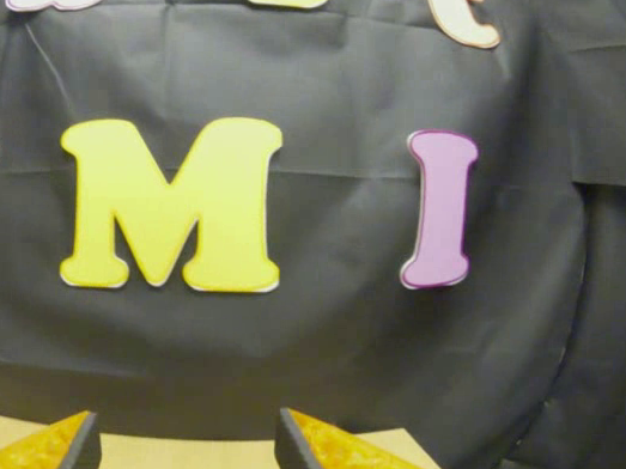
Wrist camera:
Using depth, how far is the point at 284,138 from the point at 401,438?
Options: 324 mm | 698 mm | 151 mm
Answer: 698 mm
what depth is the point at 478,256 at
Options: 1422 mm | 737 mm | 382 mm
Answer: 737 mm
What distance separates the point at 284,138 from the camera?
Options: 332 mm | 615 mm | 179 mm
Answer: 615 mm
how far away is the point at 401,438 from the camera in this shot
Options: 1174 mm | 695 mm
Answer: 695 mm
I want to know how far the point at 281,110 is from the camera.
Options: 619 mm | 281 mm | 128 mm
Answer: 619 mm
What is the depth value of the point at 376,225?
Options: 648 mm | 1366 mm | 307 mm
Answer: 648 mm
